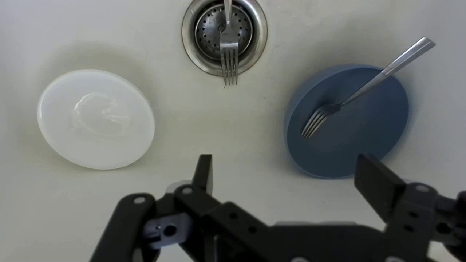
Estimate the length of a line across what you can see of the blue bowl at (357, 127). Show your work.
Actual span ≈ 16.9 cm
Edges: (288, 150), (402, 86)
Apparent span = √((402 − 288)² + (150 − 86)²) = 131 px
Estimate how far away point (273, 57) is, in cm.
38.2
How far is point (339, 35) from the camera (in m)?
0.376
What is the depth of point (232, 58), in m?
0.377
